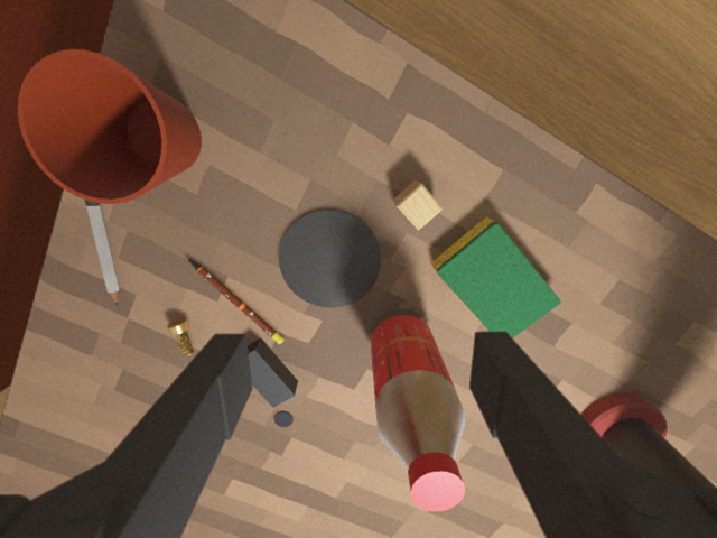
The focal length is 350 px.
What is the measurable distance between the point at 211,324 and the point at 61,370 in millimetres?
171

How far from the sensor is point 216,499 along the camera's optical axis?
431 millimetres

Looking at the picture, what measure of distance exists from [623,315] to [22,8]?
83.8 cm

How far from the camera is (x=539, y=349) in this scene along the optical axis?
1.203ft

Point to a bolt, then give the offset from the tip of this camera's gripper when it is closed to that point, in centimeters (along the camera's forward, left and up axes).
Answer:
[182, 333], offset (23.4, 17.1, -3.4)

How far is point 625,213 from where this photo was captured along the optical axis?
0.32 meters

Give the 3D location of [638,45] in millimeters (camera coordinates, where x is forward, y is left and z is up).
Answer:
(990, -783, 626)

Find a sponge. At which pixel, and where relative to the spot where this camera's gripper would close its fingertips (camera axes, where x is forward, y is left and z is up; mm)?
(495, 279), offset (205, -121, 19)

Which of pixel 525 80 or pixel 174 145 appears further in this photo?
pixel 525 80

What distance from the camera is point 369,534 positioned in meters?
0.45

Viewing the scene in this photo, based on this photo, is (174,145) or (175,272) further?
(175,272)

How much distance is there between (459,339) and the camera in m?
0.36

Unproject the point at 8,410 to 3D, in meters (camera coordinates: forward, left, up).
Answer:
(0.385, 0.381, -0.154)

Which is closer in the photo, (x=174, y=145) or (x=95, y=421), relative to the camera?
(x=174, y=145)

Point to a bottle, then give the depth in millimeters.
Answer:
[417, 407], 227 millimeters

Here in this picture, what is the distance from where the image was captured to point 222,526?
1.462 ft

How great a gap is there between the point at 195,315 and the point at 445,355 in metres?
0.26

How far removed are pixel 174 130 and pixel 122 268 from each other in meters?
0.17

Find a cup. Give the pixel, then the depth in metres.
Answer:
[103,128], 0.268 metres

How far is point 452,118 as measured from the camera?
0.29 m

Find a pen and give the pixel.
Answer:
[236,300]

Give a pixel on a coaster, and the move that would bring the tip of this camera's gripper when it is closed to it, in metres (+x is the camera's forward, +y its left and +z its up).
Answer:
(329, 258), offset (0.220, 0.027, 0.038)

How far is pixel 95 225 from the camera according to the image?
310mm
